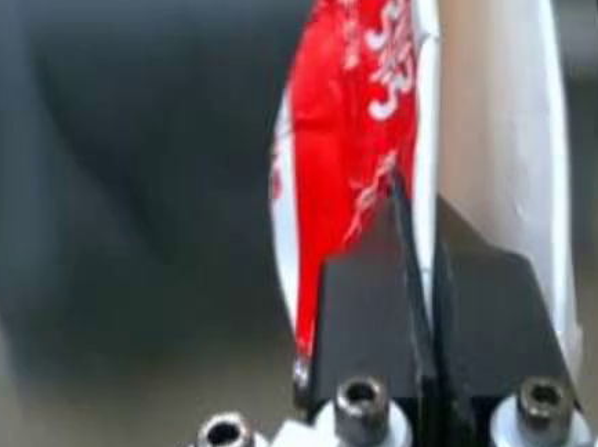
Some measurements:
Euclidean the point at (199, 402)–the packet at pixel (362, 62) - 0.483 meters.
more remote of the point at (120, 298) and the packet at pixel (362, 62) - The point at (120, 298).
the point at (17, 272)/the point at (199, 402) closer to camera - The point at (17, 272).
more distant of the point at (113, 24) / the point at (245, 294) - The point at (245, 294).
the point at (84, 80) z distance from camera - 0.509 meters.
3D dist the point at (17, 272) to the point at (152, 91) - 0.141 meters.
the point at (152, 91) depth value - 0.532 meters.
